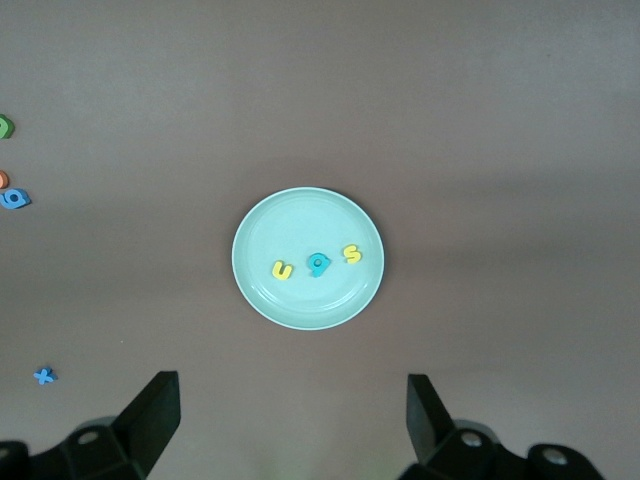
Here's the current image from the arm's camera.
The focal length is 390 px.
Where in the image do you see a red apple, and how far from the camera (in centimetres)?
I don't see the red apple anywhere in the frame.
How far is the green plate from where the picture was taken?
54.7 cm
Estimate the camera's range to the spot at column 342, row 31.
44.4 cm
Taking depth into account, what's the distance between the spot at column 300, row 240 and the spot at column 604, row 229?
40.2 cm
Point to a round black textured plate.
No round black textured plate in view, so I can't say.
